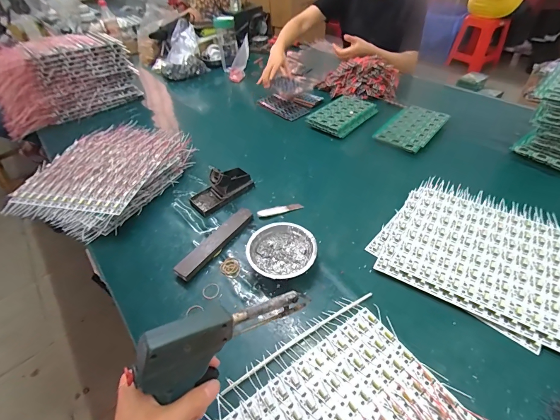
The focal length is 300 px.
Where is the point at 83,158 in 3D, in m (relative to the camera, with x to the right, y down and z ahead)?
(-0.501, -0.132, 0.757)

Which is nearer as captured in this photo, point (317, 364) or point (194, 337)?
point (194, 337)

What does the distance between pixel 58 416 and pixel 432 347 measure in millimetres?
1319

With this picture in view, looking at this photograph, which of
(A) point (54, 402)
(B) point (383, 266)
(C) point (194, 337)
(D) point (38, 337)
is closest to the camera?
(C) point (194, 337)

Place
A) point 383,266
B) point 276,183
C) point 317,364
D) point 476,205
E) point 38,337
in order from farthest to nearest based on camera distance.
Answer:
point 38,337
point 276,183
point 476,205
point 383,266
point 317,364

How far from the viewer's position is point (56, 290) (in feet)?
4.528

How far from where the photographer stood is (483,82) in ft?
6.595

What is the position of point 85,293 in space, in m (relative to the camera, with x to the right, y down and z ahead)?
(-0.904, 0.386, 1.381)

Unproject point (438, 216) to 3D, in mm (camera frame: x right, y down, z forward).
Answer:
(321, 14, 604)

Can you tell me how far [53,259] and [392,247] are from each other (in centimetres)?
157.8

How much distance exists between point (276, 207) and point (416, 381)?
0.413 m

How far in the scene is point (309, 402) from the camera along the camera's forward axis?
1.332 feet

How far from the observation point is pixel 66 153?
30.49 inches

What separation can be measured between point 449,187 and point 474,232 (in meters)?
0.135

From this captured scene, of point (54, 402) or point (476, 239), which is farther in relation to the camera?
point (54, 402)

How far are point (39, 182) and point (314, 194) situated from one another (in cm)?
64.8

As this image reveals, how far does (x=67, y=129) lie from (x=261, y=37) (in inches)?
38.95

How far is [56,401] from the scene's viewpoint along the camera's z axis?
1107 millimetres

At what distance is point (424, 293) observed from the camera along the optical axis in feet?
1.665

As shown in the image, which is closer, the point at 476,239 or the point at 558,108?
the point at 476,239

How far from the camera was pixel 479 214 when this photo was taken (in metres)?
0.601

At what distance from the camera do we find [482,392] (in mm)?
406

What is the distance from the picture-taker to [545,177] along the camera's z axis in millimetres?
786
